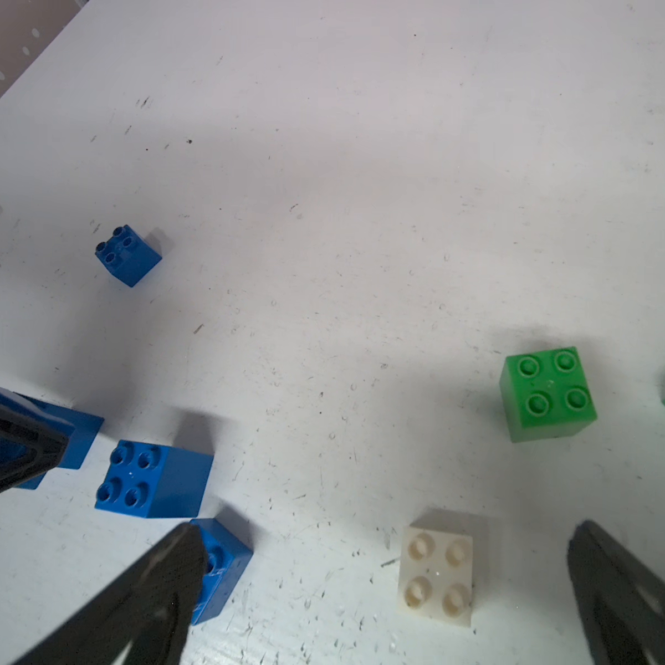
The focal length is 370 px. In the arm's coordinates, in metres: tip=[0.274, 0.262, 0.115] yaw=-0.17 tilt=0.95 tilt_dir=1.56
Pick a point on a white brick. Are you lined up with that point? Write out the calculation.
White brick: at (436, 567)
Where the gripper would land, going straight down: (427, 537)
Offset right in the picture ~ 0.003 m
Offset up in the picture ~ -0.012 m
Picture right, in the arm's axes = (cos(yaw), sin(yaw)) = (cos(-0.17), sin(-0.17)) = (0.986, -0.169)
Picture up, in the arm's axes = (-sin(yaw), cos(yaw)) = (0.169, 0.986)
Move = offset right * picture right + offset up * picture up = 0.003 * (0.986, -0.169) + (-0.012) * (0.169, 0.986) = (0.001, -0.012) m
Goal = tip + move = (0.274, 0.262) + (0.001, -0.012) = (0.275, 0.250) m
Distance to move = sqrt(0.001**2 + (-0.012)**2) = 0.012 m
Lined up (within 0.02 m)? 0.012 < 0.02, so yes
